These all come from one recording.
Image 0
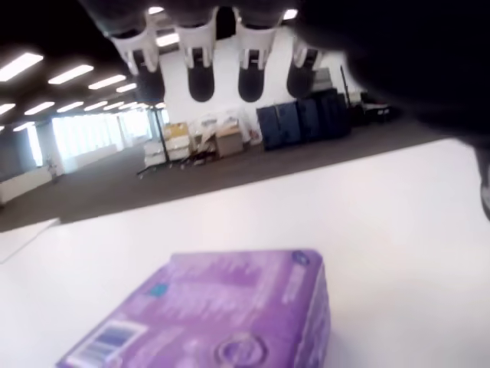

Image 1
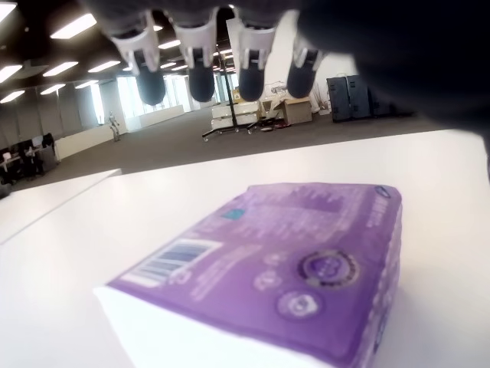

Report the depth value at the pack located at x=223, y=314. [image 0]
Around 11.6 centimeters.
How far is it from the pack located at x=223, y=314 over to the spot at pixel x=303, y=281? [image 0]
Around 3.8 centimeters.
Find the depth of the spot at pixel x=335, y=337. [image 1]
Around 6.7 centimeters.
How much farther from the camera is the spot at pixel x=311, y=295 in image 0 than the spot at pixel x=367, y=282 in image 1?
4.0 centimeters.
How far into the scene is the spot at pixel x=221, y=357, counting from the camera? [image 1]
Around 7.8 centimeters.
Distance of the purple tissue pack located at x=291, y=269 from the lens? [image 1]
Around 9.1 centimeters.
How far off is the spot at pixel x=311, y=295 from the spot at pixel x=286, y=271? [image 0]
Around 1.9 centimeters.
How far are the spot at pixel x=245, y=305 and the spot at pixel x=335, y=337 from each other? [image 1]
Around 2.6 centimeters.
